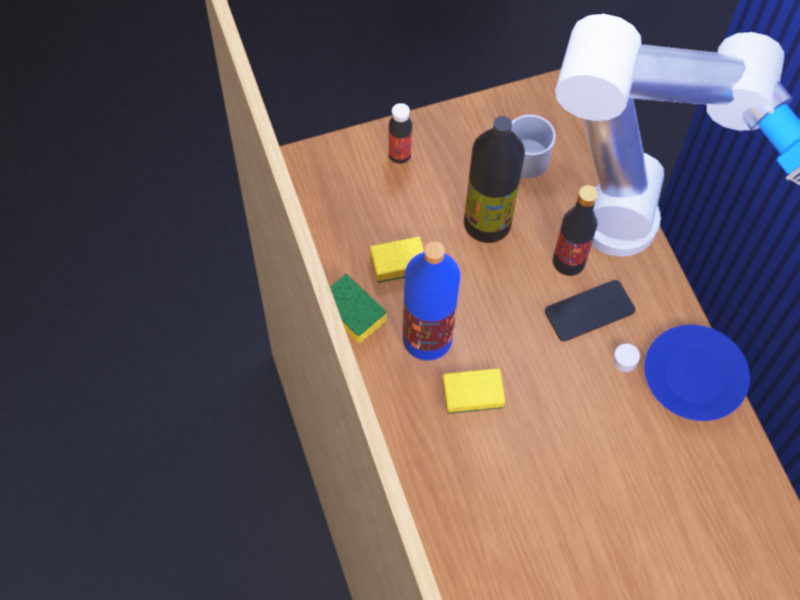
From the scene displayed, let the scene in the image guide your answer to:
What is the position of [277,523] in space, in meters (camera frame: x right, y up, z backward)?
(-0.293, -0.534, -2.920)

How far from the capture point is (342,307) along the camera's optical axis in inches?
83.31

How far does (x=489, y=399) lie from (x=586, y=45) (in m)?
0.603

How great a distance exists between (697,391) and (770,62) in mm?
561

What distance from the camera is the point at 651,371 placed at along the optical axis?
2.091 metres

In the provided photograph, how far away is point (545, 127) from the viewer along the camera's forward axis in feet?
7.418

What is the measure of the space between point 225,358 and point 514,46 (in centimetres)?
127.3

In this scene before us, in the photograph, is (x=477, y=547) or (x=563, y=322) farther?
(x=563, y=322)

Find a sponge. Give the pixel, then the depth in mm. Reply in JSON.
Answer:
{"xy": [473, 391], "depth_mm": 2057}

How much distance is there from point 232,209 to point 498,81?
85.8cm

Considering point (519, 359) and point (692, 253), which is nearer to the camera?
point (519, 359)

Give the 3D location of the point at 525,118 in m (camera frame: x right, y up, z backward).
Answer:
(0.232, 0.335, -2.256)

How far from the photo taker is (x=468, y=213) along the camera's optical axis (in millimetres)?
2174

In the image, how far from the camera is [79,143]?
11.164 feet

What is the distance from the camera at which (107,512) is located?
9.599 feet

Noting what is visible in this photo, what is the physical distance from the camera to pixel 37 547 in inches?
113.58

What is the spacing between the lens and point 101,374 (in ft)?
10.131

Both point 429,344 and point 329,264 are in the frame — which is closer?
point 429,344
